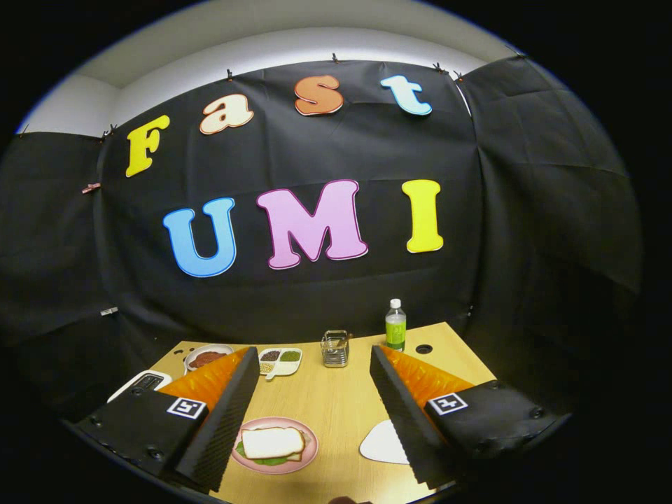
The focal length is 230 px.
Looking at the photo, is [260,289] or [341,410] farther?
[260,289]

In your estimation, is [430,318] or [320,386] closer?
[320,386]

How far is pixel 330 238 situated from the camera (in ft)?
2.619

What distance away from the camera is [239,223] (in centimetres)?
77.7

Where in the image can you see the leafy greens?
(264, 461)

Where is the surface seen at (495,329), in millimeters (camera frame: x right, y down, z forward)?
(721, 378, 787)

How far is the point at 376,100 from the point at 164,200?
1005mm

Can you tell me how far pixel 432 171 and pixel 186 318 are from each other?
124.6cm

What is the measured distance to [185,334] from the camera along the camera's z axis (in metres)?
0.828

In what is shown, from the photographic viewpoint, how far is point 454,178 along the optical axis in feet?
2.623

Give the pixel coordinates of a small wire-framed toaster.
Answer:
[335,349]

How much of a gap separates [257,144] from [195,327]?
913mm

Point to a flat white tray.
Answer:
[383, 444]

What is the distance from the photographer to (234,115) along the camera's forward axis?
72.1 centimetres

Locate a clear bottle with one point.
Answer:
(395, 326)

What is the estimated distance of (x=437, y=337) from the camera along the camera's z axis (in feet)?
2.234

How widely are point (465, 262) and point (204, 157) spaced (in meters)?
1.162

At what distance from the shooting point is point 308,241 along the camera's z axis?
31.27 inches

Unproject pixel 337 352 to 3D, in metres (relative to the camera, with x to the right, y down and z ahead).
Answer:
(0.008, 0.341, 0.622)

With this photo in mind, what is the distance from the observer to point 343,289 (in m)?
0.825

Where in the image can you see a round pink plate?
[310, 448]

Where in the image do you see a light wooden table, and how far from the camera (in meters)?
[338, 407], 0.441 meters
